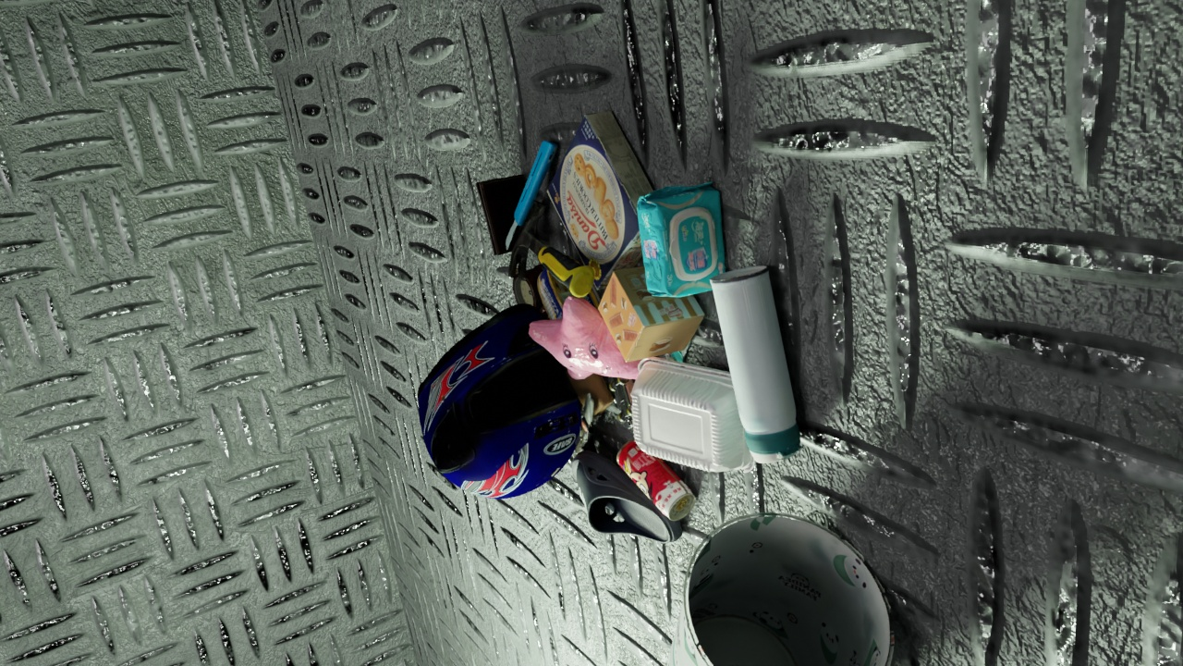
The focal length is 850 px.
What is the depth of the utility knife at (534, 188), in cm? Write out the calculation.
Opposite edges: (551, 141), (506, 250)
Real size across the view: about 18.6 cm
Size in the image = sqrt((551 - 506)^2 + (250 - 141)^2) = 118 px
Distance from the camera = focal length * real size / size in the image = 850 * 18.6 / 118 = 134.0 cm
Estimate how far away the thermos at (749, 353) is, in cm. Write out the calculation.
Opposite edges: (737, 270), (777, 461)
Real size across the view: about 22.4 cm
Size in the image = sqrt((777 - 737)^2 + (461 - 270)^2) = 195 px
Distance from the camera = focal length * real size / size in the image = 850 * 22.4 / 195 = 97.6 cm
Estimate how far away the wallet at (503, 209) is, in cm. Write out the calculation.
Opposite edges: (502, 177), (502, 254)
Real size across the view: about 12.7 cm
Size in the image = 254 - 177 = 77 px
Distance from the camera = focal length * real size / size in the image = 850 * 12.7 / 77 = 140.2 cm
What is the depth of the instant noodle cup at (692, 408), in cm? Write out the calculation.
Opposite edges: (631, 416), (739, 416)
Real size across the view: about 13.8 cm
Size in the image = 739 - 631 = 108 px
Distance from the camera = focal length * real size / size in the image = 850 * 13.8 / 108 = 108.6 cm
